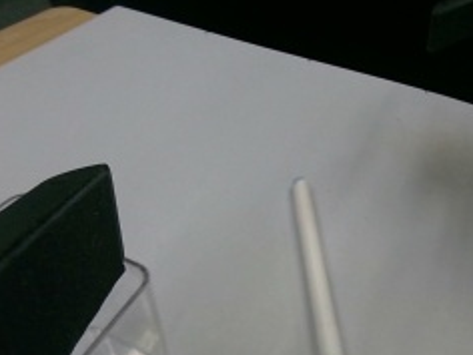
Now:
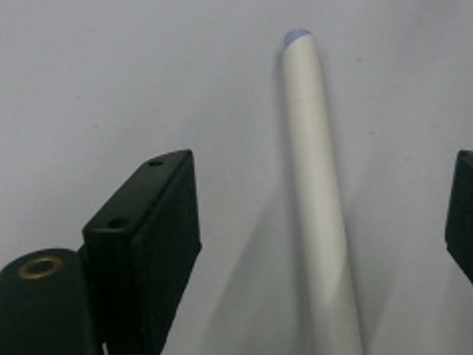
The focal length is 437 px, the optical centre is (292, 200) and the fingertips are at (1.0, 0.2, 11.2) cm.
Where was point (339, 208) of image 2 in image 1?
[322, 255]
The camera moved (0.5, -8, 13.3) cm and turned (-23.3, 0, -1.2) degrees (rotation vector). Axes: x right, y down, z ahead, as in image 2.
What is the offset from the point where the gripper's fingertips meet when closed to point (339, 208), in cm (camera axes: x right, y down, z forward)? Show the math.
Same point in image 1: (322, 255)
Lens distortion: small
Corrected for the turn = (322, 255) rotated by (23.3, 0, 1.2) degrees = (324, 74)
Parallax in y = 74 - 208 = -134 px
Pixels from centre = 74 - 200 = -126 px
Depth = (focal length · move down - pixels from centre · move ahead) / parallax = (437 · (-8) - (-126) · 13.3) / (-134) = (-3496 - (-1675.8)) / (-134) = -1820.2 / (-134) = 13.6 cm
Right of the camera = (x - centre x) · depth / focal length = (339 - 292) · 13.6 / 437 = 1.5 cm
Down from the camera = (y - centre y) · depth / focal length = (208 - 200) · 13.6 / 437 = 0.2 cm
Offset = (right, down, depth) - fingertips = (1.5, 0.2, 13.6) - (1.0, 0.2, 11.2) = (0.5, 0.0, 2.4) cm
Would the fingertips close on that exact spot? no
